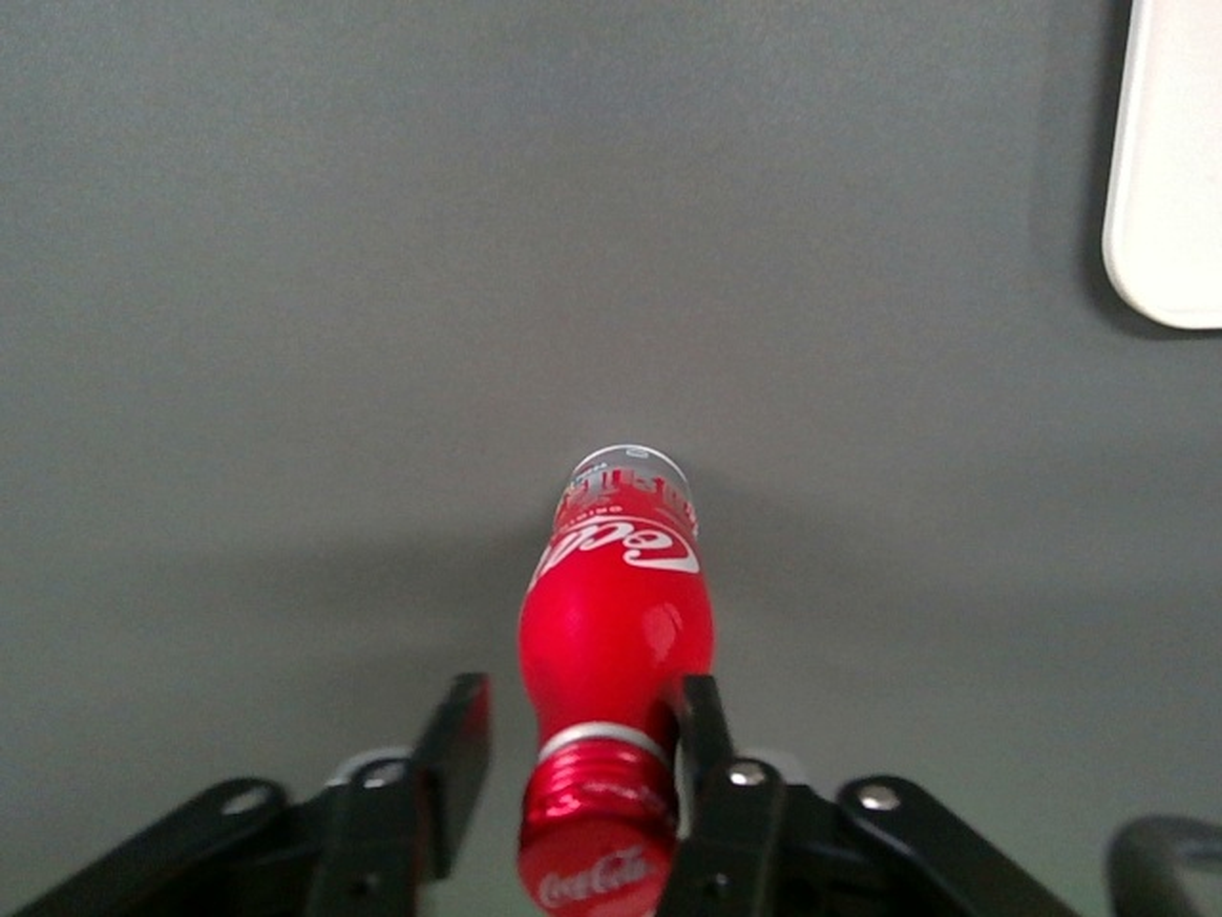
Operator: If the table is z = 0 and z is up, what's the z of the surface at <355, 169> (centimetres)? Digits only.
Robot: 0.0
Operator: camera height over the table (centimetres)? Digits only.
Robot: 27.8
